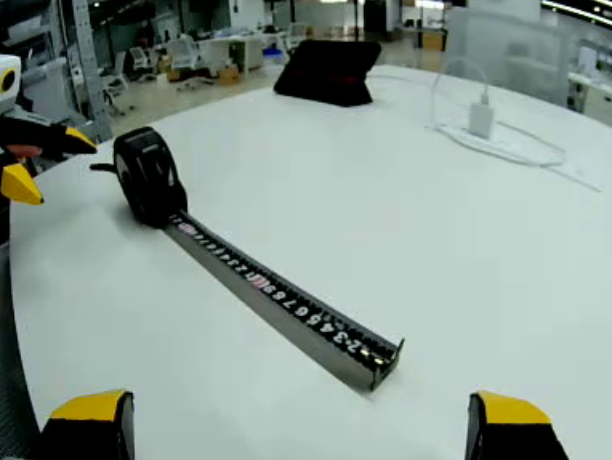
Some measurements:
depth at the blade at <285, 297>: 20.8cm
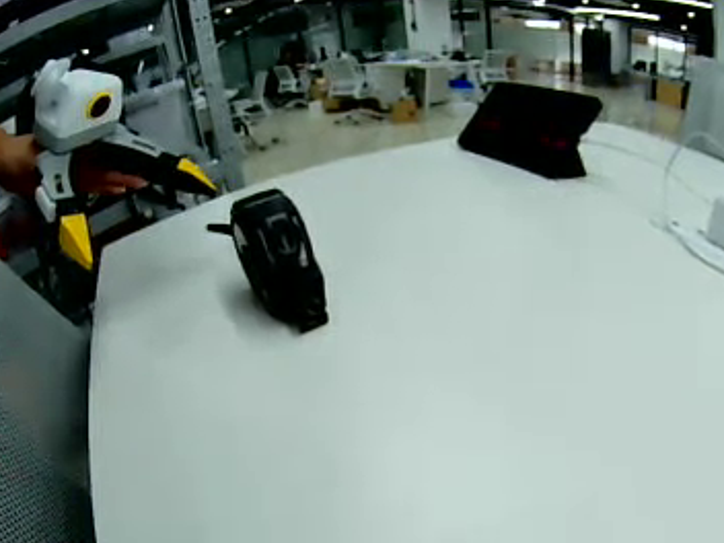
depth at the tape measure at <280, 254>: 30.2cm
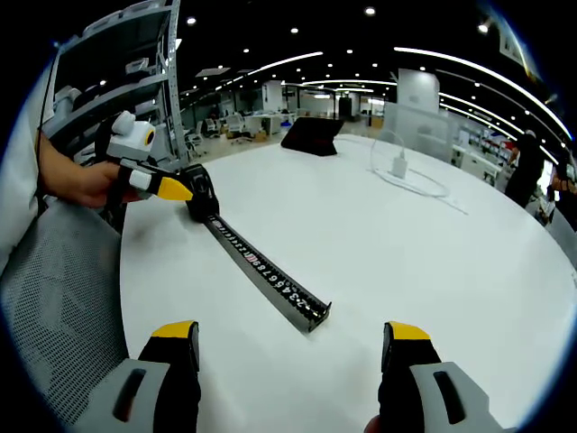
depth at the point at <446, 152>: 77.1cm
